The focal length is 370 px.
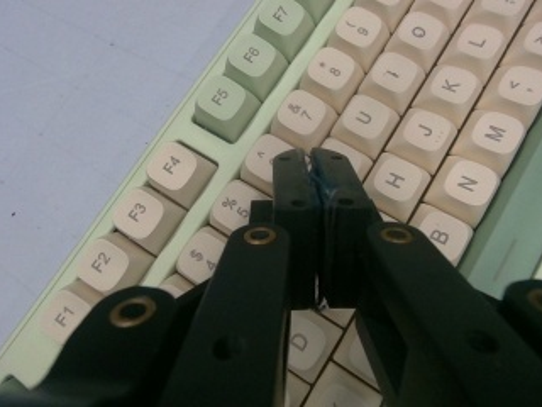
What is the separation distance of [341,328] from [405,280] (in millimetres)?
49

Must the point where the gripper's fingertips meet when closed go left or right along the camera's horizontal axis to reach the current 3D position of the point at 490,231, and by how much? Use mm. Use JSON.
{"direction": "right", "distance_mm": 54}

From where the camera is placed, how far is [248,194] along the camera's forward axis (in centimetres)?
11.7

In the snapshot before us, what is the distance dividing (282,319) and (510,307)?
1.58 inches

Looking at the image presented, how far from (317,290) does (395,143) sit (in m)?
0.057

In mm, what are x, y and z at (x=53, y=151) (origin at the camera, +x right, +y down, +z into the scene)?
(-108, -26, 187)

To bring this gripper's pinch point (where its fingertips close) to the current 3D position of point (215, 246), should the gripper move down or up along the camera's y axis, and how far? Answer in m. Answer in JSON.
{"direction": "down", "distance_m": 0.018}

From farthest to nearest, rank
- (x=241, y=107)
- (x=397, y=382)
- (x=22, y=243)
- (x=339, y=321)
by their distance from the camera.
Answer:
(x=22, y=243)
(x=241, y=107)
(x=339, y=321)
(x=397, y=382)

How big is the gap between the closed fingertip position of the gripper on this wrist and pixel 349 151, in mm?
22

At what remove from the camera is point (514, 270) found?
9.9 centimetres

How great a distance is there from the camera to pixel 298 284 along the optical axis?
85 mm

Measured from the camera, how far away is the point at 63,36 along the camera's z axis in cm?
21.0

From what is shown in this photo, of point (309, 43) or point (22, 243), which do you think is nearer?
point (309, 43)

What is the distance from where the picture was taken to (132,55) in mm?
194

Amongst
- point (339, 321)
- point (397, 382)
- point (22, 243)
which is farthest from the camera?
point (22, 243)

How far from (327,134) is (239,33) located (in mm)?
50

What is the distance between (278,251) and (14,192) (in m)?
0.170

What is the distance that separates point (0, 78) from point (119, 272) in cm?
16.7

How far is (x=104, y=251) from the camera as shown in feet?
0.388

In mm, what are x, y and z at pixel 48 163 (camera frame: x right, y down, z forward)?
(-109, -20, 185)

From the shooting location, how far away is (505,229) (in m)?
0.103

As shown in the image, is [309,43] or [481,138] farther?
[309,43]

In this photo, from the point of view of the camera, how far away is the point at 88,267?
0.118m

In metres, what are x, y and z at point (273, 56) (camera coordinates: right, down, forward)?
(0.001, -0.051, 0.128)

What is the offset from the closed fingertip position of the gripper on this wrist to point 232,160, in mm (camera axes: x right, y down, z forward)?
(-23, -10, 21)

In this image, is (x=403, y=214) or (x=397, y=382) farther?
(x=403, y=214)

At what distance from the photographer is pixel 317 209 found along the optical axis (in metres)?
0.084
